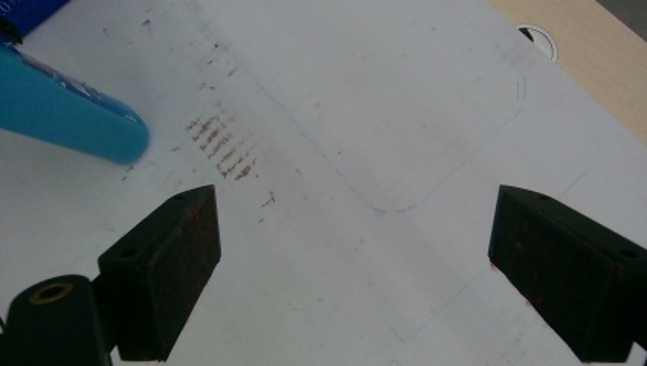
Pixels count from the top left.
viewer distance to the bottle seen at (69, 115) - 22.3 centimetres
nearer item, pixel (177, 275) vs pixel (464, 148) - pixel (177, 275)
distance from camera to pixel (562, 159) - 28.2 centimetres
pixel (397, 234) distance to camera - 27.9 centimetres
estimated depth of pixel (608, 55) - 31.3 centimetres
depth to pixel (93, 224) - 29.6 centimetres
